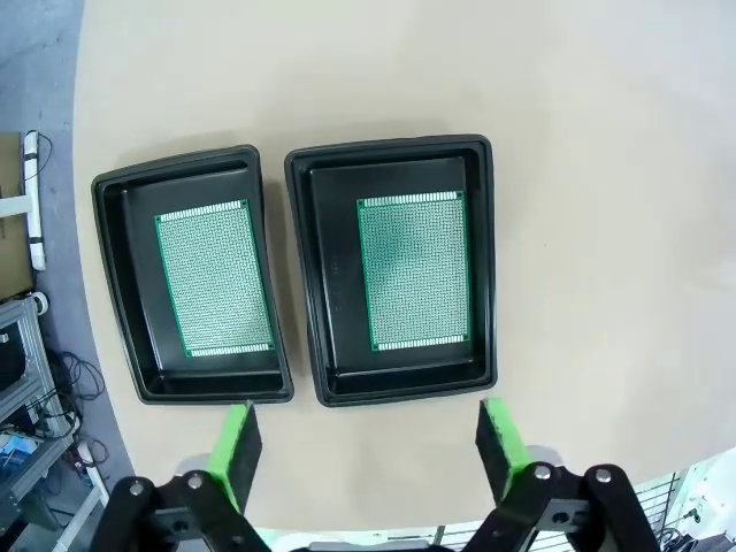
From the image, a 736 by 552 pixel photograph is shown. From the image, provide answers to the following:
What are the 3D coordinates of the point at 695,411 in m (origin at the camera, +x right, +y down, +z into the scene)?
(0.388, 0.154, 0.367)

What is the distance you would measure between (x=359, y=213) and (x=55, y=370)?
1614 mm

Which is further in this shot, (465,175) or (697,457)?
(697,457)

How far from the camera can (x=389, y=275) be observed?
1.027 feet

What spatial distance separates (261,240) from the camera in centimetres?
28.0

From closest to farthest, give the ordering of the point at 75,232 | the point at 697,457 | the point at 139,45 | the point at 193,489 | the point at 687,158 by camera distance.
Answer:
1. the point at 193,489
2. the point at 139,45
3. the point at 687,158
4. the point at 697,457
5. the point at 75,232

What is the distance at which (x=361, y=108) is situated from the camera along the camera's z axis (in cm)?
28.4

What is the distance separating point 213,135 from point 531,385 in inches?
13.29

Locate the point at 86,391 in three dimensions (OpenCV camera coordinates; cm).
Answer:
(-109.8, 42.8, 131.5)

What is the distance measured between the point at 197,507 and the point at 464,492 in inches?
13.93

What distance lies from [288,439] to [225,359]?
0.093 m

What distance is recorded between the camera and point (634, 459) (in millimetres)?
377

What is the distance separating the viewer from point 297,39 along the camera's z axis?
269 millimetres

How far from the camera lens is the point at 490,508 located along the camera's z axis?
383 millimetres

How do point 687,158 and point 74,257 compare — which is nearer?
point 687,158

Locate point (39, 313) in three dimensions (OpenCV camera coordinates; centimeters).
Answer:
(-121.9, 11.7, 118.9)

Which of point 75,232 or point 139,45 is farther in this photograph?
point 75,232

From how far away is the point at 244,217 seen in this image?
296 mm

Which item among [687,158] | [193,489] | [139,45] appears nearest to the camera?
[193,489]

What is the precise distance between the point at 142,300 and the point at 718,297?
0.561m

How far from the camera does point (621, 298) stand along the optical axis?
327 millimetres

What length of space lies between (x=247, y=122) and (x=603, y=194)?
0.950 feet

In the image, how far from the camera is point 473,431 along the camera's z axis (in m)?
0.354
